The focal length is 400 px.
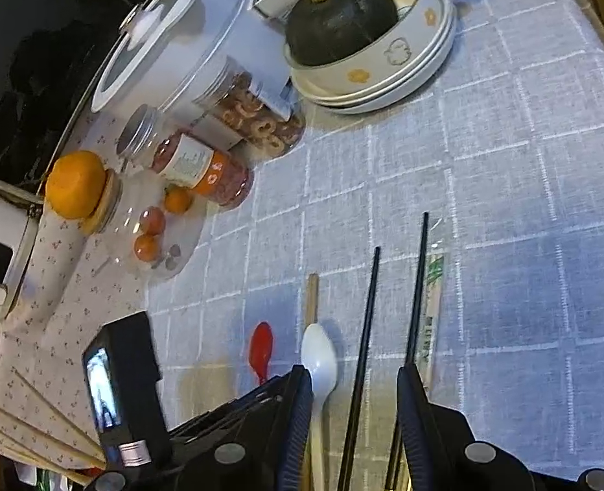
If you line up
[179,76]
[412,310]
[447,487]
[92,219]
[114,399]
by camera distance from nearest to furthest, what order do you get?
[447,487], [114,399], [412,310], [179,76], [92,219]

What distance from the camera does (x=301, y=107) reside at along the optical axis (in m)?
0.431

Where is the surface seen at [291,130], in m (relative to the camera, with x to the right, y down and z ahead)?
(-0.013, -0.119, 0.405)

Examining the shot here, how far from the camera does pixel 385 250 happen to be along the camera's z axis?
0.296 metres

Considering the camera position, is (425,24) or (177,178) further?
(177,178)

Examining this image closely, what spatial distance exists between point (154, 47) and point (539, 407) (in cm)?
42.8

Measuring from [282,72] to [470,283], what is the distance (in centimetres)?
31.2

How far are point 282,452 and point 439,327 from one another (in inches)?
7.69

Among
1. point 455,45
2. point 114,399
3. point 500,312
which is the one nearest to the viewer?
point 114,399

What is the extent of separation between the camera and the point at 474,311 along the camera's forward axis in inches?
9.26

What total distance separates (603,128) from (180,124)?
37.1 cm

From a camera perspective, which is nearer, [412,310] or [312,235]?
[412,310]

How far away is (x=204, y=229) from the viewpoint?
1.550 feet

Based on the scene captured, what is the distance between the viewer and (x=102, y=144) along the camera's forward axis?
605 mm

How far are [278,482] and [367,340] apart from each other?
0.719ft

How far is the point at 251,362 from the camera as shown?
34.7 centimetres

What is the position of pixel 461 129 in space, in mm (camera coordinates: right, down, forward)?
(121, -93, 285)

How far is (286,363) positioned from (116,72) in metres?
0.382

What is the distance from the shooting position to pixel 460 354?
0.760 feet

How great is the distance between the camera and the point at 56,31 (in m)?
0.452

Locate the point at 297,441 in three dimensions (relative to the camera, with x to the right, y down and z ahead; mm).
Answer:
(-2, 46, 87)

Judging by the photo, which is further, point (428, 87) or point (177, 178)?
point (177, 178)

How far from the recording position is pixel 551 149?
0.231 metres
